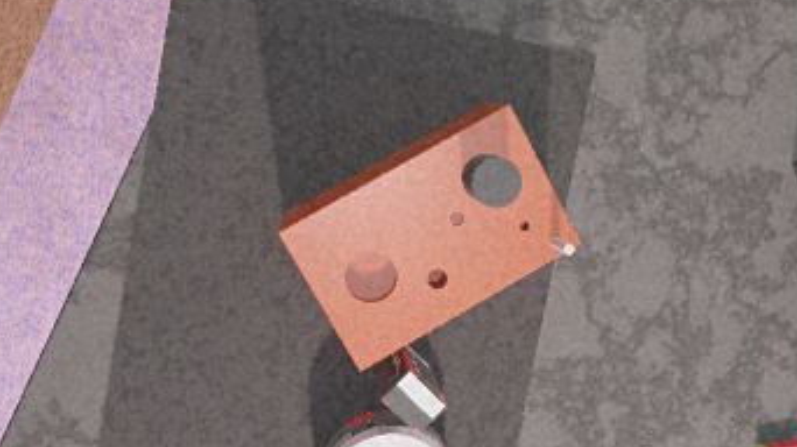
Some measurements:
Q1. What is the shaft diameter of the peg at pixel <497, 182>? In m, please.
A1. ~0.027 metres

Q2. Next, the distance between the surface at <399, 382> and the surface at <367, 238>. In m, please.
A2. ~0.084 metres

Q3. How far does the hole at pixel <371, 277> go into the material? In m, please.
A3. ~0.007 metres

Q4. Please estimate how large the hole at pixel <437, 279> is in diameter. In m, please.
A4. ~0.012 metres

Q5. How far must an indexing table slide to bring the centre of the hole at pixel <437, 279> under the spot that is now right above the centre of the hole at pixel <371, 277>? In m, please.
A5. ~0.037 metres

